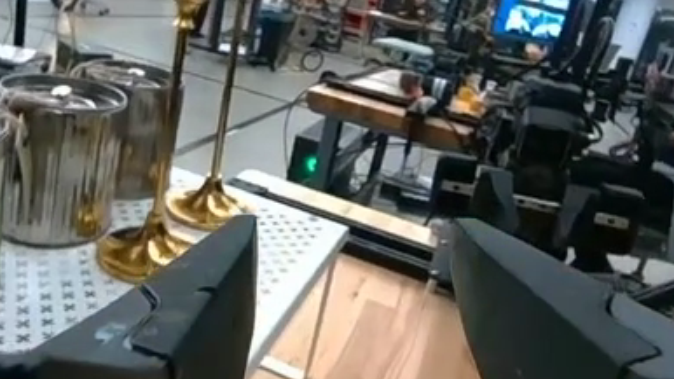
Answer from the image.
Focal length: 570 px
<question>Quick sanity check: is the gold stemmed holder at pixel (203, 208) closer than 200 mm to the end effector tips? Reply YES or NO.</question>
<answer>NO.</answer>
